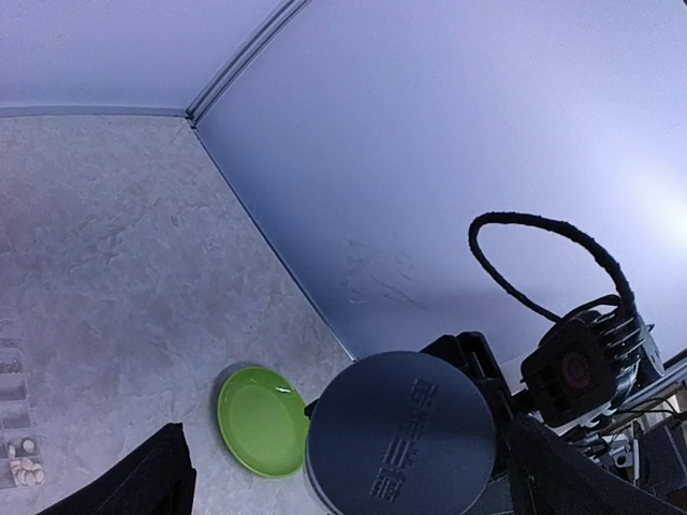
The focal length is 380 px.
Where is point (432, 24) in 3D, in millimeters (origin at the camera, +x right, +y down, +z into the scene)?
(155, -415, 574)

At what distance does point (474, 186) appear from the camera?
0.622 meters

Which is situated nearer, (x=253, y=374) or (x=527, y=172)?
(x=253, y=374)

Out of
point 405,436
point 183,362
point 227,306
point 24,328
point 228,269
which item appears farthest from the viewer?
point 228,269

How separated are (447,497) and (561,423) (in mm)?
81

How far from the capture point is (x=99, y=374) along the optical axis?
12.79 inches

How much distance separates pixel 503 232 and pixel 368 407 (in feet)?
1.971

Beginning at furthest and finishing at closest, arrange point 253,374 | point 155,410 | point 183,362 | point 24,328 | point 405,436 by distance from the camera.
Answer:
point 253,374
point 183,362
point 155,410
point 24,328
point 405,436

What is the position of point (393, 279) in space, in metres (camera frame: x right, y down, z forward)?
(0.092, 0.041, 0.717)

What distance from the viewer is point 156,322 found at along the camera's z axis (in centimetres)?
42.1

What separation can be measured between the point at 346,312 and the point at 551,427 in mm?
644

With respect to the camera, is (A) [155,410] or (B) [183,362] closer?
(A) [155,410]

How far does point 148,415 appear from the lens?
34.5cm

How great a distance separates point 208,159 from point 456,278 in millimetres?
524

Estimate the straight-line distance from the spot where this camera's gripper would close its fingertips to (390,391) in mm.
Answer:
19

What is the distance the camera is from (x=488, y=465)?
0.278 ft

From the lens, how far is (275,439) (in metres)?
0.448

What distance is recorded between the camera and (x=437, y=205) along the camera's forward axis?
0.654 metres

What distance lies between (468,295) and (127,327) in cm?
55.9

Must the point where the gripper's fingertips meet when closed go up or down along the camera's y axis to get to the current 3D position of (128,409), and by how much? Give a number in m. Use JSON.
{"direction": "down", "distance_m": 0.107}

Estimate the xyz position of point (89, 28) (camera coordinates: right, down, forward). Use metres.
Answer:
(-0.364, -0.327, 0.384)

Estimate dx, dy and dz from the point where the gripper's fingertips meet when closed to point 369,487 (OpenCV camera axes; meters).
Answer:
(0.005, 0.005, -0.014)

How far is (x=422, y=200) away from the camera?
661mm

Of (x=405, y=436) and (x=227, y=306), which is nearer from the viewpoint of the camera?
(x=405, y=436)

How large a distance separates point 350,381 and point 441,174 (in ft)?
1.950

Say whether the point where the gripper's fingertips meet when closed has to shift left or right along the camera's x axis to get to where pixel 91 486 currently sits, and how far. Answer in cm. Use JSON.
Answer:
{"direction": "left", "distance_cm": 5.4}

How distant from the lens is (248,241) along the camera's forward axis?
2.156 ft
